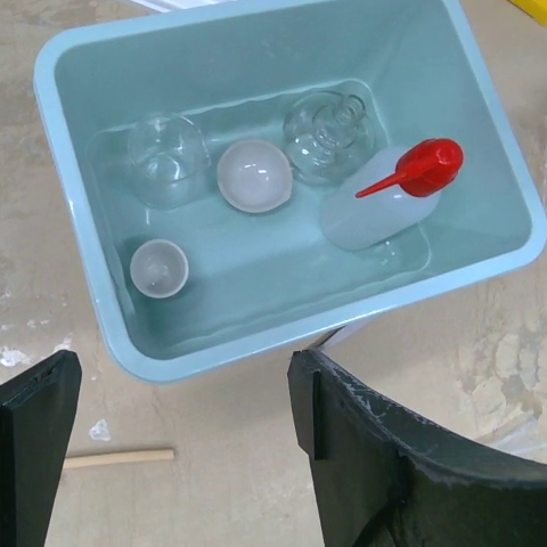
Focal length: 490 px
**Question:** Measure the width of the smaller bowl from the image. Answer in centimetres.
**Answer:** 4.4 centimetres

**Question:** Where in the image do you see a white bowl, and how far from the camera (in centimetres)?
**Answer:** x=254, y=177, 42.6 centimetres

